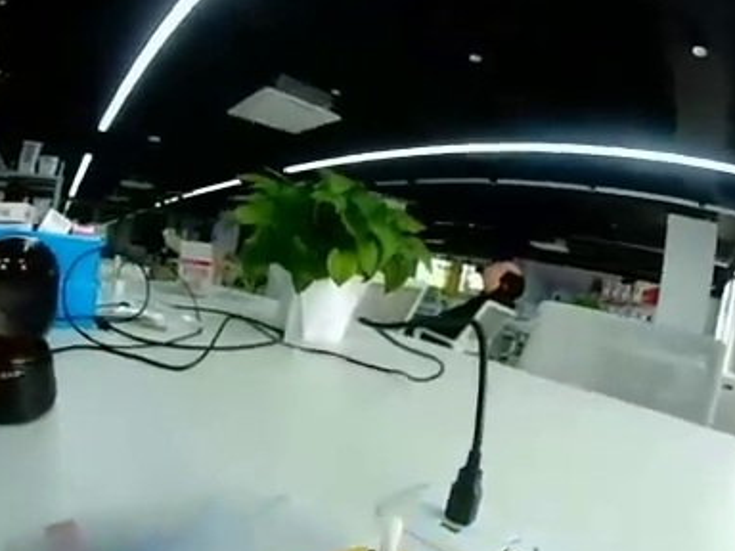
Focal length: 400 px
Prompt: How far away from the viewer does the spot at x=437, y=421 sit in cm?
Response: 37.9

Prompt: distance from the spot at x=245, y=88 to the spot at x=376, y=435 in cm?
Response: 428.1

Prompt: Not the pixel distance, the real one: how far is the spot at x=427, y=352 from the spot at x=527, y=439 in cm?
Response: 41.8

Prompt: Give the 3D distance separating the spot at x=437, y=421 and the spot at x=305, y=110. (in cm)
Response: 400.1

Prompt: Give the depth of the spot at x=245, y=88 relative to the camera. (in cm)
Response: 380.9

